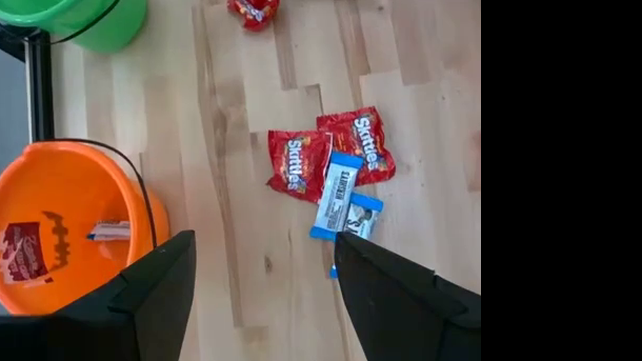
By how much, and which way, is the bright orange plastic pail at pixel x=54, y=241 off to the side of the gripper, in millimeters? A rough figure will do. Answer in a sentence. The left/right displacement of the bright orange plastic pail at pixel x=54, y=241 relative to the tool tip is 218 millimeters left.
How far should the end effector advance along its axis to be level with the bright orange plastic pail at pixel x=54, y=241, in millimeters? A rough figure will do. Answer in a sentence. Counting only the direction the gripper points, the bright orange plastic pail at pixel x=54, y=241 is ahead of the jaw tips by 245 millimeters.
